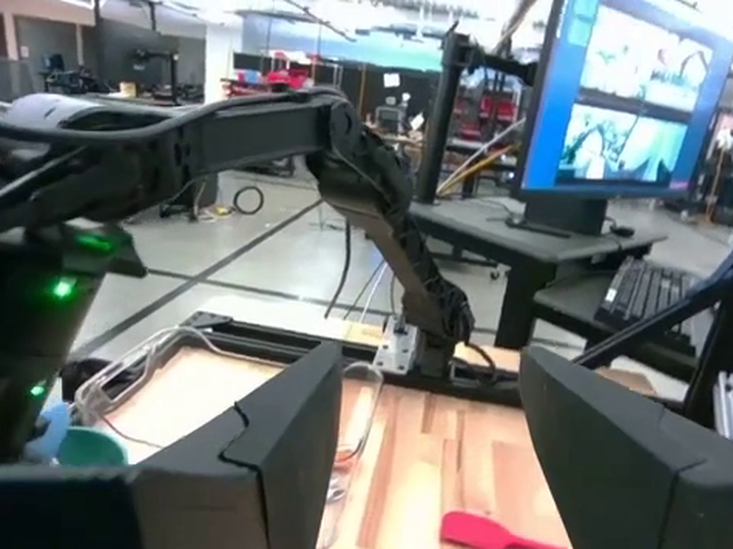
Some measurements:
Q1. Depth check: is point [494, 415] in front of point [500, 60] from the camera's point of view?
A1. yes

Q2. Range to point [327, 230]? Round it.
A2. about 427 centimetres

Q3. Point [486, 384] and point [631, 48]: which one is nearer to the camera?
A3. point [486, 384]

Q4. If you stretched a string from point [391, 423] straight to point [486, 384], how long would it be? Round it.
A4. about 16 centimetres

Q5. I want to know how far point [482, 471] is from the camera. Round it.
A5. about 56 centimetres

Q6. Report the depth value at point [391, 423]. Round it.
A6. about 63 centimetres

